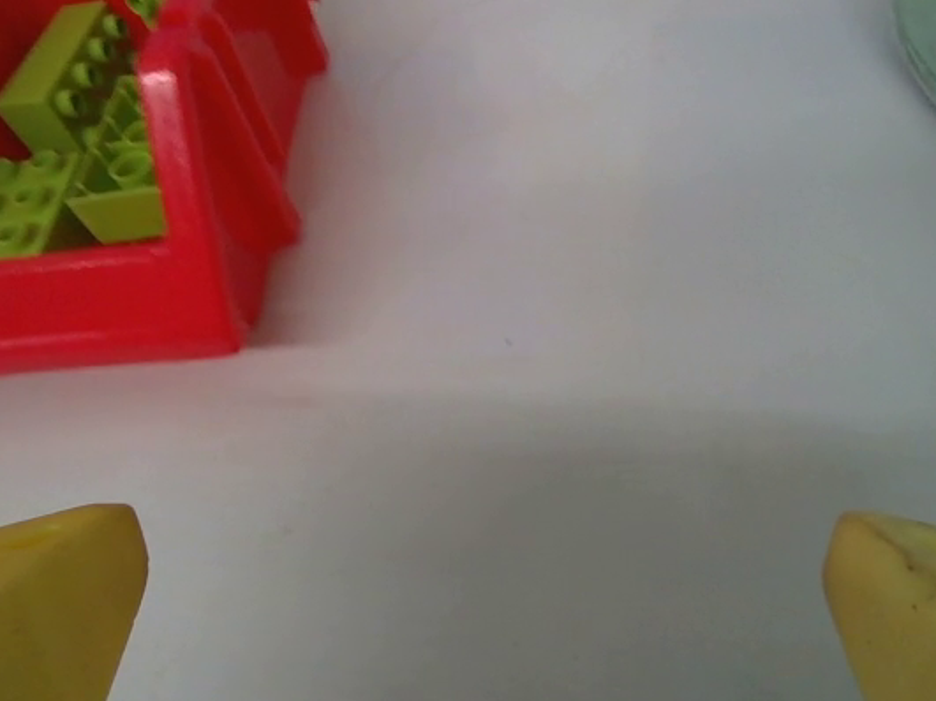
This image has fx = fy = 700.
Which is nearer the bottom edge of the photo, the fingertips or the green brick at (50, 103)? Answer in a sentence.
The fingertips are closer to the bottom edge than the green brick at (50, 103).
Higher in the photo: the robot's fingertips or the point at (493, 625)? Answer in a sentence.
In the photo, the robot's fingertips appear higher than the point at (493, 625).
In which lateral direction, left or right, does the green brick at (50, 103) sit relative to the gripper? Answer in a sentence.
In the photo, the green brick at (50, 103) is found to the left of the gripper.
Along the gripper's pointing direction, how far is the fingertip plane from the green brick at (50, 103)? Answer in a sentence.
The forward offset of the green brick at (50, 103) from the gripper's fingertips along the gripper's pointing direction is 16.5 centimeters.
